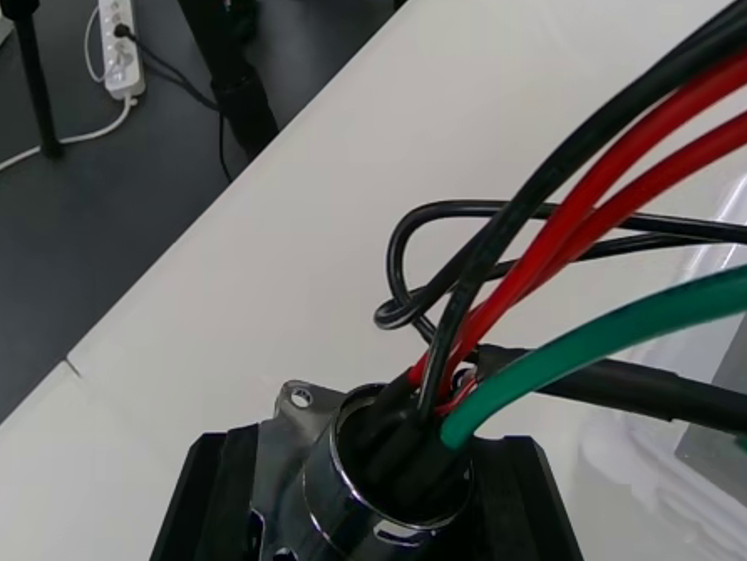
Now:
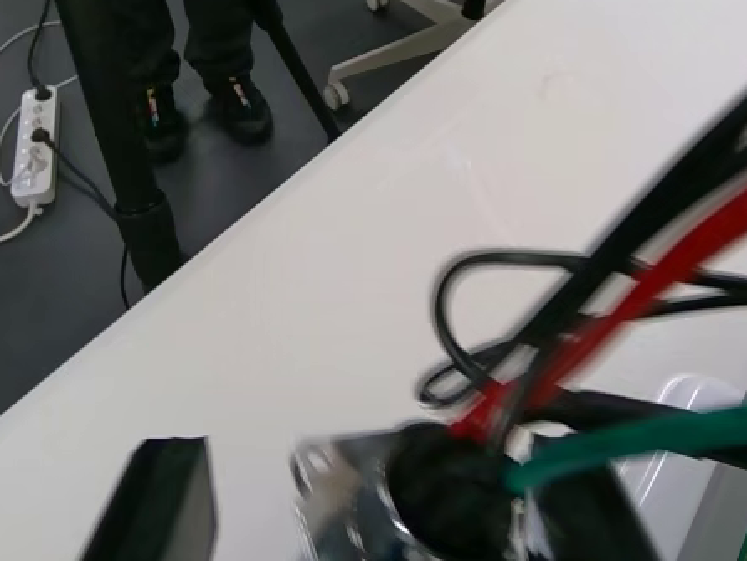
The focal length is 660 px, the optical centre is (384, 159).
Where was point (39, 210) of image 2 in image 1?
[134, 100]
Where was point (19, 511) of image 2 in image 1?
[187, 327]
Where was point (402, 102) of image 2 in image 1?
out of view
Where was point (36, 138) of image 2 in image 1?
[118, 33]
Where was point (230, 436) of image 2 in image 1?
[347, 260]
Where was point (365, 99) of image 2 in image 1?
out of view
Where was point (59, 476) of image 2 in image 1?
[213, 299]
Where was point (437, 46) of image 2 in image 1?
out of view
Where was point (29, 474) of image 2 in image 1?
[189, 299]
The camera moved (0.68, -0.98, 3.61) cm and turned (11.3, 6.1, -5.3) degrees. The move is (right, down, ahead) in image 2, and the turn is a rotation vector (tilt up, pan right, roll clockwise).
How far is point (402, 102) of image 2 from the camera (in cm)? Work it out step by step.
In image 1: out of view, so can't triangulate
Depth ≈ 50.9 cm
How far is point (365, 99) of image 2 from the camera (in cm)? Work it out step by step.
In image 1: out of view, so can't triangulate
Depth ≈ 155.0 cm
